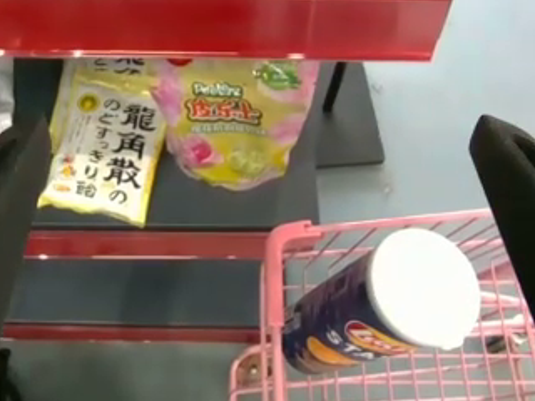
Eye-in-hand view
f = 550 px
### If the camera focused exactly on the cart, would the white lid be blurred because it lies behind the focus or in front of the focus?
In front of the focus

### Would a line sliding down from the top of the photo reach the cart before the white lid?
No

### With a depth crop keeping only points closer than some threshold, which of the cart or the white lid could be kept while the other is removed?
The white lid

